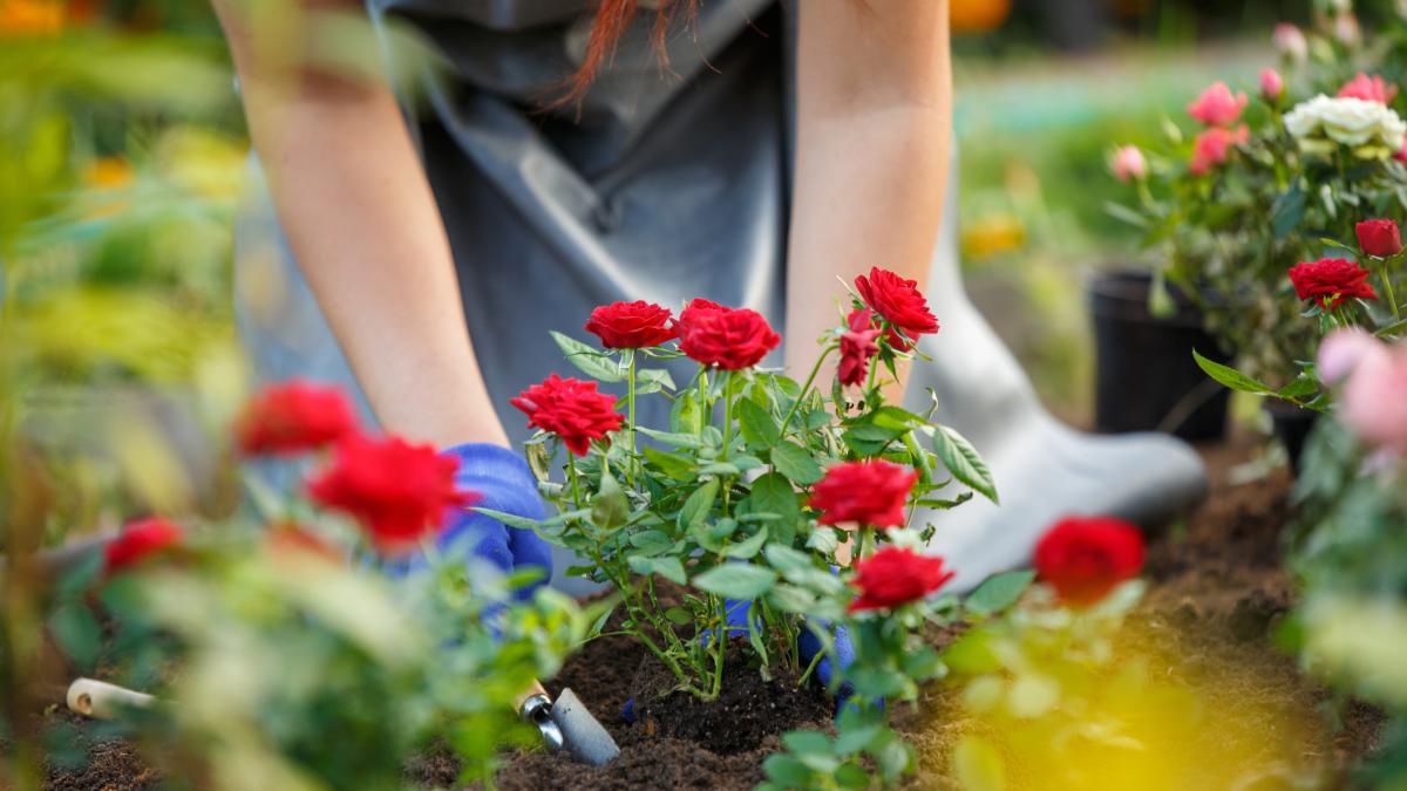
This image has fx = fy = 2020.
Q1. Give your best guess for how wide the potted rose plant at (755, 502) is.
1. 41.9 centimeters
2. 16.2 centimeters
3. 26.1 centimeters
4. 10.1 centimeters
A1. 3

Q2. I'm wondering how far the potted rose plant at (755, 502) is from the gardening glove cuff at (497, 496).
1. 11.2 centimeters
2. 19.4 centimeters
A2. 2

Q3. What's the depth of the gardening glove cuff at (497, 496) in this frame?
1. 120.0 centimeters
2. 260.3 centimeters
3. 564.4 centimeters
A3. 1

